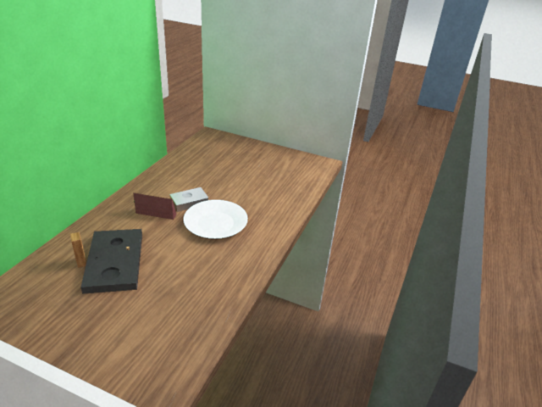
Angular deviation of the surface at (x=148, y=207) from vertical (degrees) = 0
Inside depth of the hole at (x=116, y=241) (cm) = 1.0
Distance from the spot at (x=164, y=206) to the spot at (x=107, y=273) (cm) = 24.3
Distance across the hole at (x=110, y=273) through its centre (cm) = 4.1
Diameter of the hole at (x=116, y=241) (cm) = 2.9
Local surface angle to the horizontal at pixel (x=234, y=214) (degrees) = 23
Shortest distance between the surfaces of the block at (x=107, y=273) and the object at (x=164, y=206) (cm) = 8.0
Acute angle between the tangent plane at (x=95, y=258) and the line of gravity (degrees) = 90
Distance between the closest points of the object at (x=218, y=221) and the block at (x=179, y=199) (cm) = 0.8
